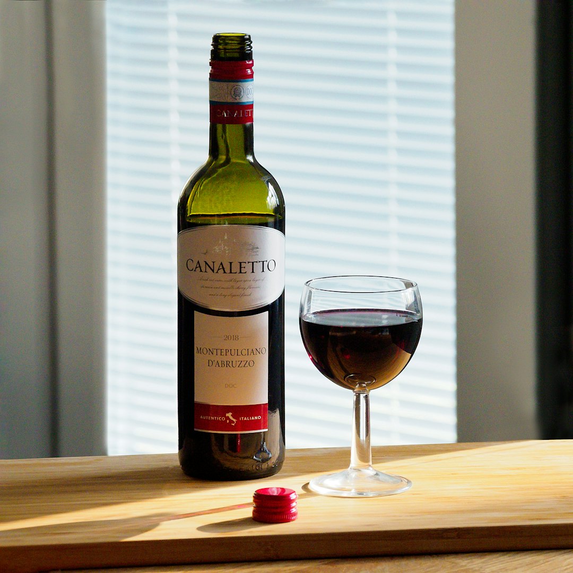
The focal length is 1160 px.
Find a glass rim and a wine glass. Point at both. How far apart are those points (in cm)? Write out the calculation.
Glass rim: pixel (373, 291), depth ≈ 79.3 cm
Wine glass: pixel (361, 359), depth ≈ 76.4 cm
Gap in the image plane ≈ 4.6 cm
Depth gap = 79.3 − 76.4 = 2.9 cm
Distance = √(gap in the image plane² + depth gap²) = √(4.6² + 2.9²) = 5.4 cm
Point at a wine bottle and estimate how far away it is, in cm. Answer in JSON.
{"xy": [232, 292], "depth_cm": 79.1}
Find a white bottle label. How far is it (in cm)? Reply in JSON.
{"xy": [231, 373], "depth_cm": 79.6}
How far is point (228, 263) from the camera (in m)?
0.787
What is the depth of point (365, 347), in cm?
76.2
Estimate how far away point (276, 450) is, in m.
0.820
